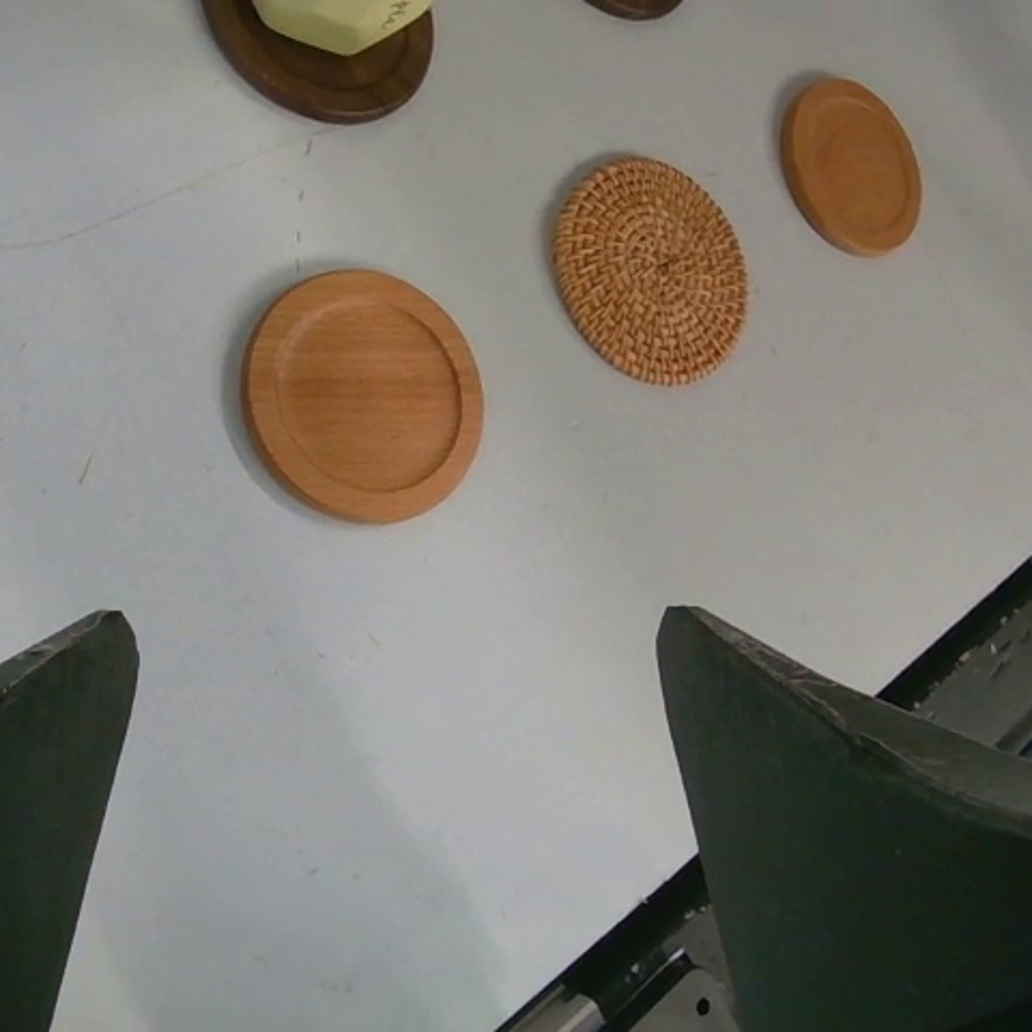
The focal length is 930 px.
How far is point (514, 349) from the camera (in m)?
0.357
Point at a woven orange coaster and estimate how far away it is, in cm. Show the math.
Pixel: (652, 274)
Endpoints: (600, 169), (702, 374)
Size in the image = √((702 − 600)² + (374 − 169)²) = 229 px
Real size ≈ 9.6 cm
Depth = focal length × real size ÷ size in the image = 930 × 9.6 ÷ 229 = 39.0 cm
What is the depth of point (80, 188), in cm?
29.6
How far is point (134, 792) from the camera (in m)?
0.277
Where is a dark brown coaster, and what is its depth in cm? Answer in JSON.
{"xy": [330, 87], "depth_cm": 33.2}
